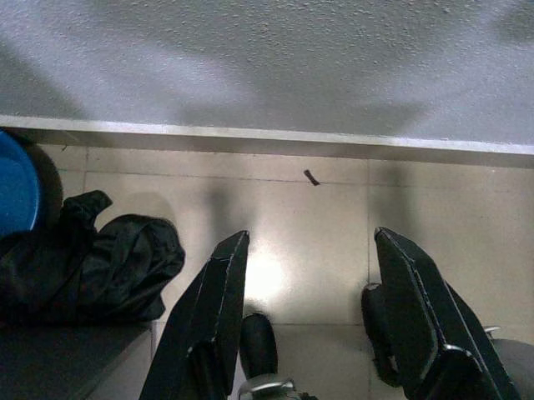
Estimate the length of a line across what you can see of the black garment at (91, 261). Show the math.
Actual size ≈ 23.7 cm
Endpoints: (90, 193), (92, 322)
Size in pixels = sqrt((92 - 90)^2 + (322 - 193)^2) = 129 px
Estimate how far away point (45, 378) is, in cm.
35.2
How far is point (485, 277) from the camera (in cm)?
71.7
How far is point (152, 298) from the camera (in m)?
0.628
